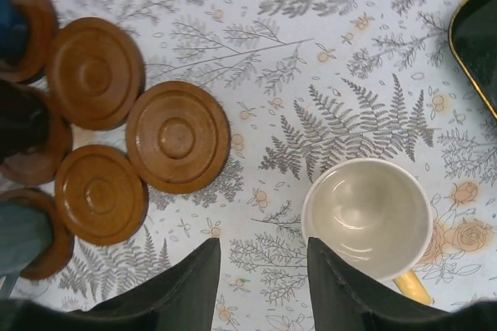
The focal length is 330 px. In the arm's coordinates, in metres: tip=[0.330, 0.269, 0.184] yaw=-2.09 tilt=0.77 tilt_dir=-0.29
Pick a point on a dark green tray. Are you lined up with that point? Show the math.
Dark green tray: pixel (491, 31)
Where the gripper would land if lowered straight down: (304, 201)
Error right in the image: about 0.148 m
Error up in the image: about 0.142 m
Image right, in the arm's axes = (cos(yaw), sin(yaw)) = (cos(-2.09), sin(-2.09)) = (-0.496, -0.868)
Image up, in the arm's axes = (-sin(yaw), cos(yaw)) = (0.868, -0.496)
Move = error right * image right + error up * image up = 0.148 * (-0.496, -0.868) + 0.142 * (0.868, -0.496) = (0.050, -0.199) m
New position = tip + move = (0.330, 0.269) + (0.050, -0.199) = (0.380, 0.070) m
Length of the move = sqrt(0.050^2 + (-0.199)^2) = 0.205 m
Lined up (within 0.02 m)? 0.205 >= 0.02, so no
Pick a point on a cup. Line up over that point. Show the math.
Cup: pixel (367, 208)
Where the gripper would land if lowered straight down: (304, 201)
Error right in the image: about 0.057 m
Error up in the image: about -0.002 m
Image right, in the arm's axes = (cos(yaw), sin(yaw)) = (cos(-2.09), sin(-2.09)) = (-0.496, -0.868)
Image up, in the arm's axes = (-sin(yaw), cos(yaw)) = (0.868, -0.496)
Move = error right * image right + error up * image up = 0.057 * (-0.496, -0.868) + (-0.002) * (0.868, -0.496) = (-0.030, -0.048) m
New position = tip + move = (0.330, 0.269) + (-0.030, -0.048) = (0.300, 0.221) m
Length of the move = sqrt((-0.030)^2 + (-0.048)^2) = 0.057 m
Lined up to begin with (within 0.02 m)? 0.057 >= 0.02, so no
